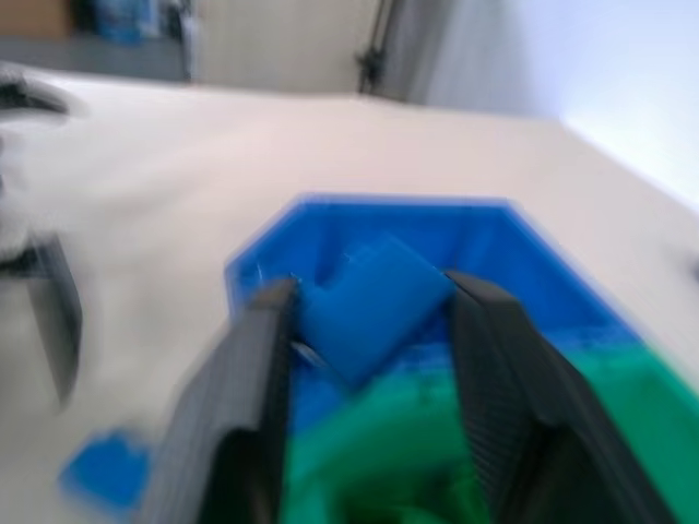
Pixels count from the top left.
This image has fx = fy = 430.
**Question:** Find the depth of the blue block near (371, 300).
A: 18.0 cm B: 9.0 cm
**Answer:** B

**Question:** Estimate how far from the lens the blue bin near (497, 235) is.
A: 28.5 cm B: 14.4 cm C: 56.4 cm
**Answer:** A

**Question:** Distance of the point at (68, 338) from the lens?
A: 16.2 cm B: 52.7 cm C: 94.9 cm D: 29.2 cm
**Answer:** A

**Question:** Can you tell how far the point at (252, 358) is from the camera?
A: 47.0 cm B: 12.6 cm C: 24.3 cm D: 6.5 cm
**Answer:** D

**Question:** Where along the depth axis is the point at (291, 316), counting from the camera?
A: 17.8 cm B: 12.1 cm C: 8.2 cm D: 5.6 cm
**Answer:** C

**Question:** Which sits further from the lens, the point at (303, 226) or the point at (309, 301)?
A: the point at (309, 301) B: the point at (303, 226)
**Answer:** B

**Question:** What's the camera depth reading for the point at (678, 425)?
A: 18.0 cm B: 4.2 cm C: 8.7 cm D: 2.0 cm
**Answer:** A

**Question:** Please tell me the depth of the point at (412, 340) as seen from the camera.
A: 2.5 cm B: 5.8 cm C: 3.8 cm D: 8.8 cm
**Answer:** D

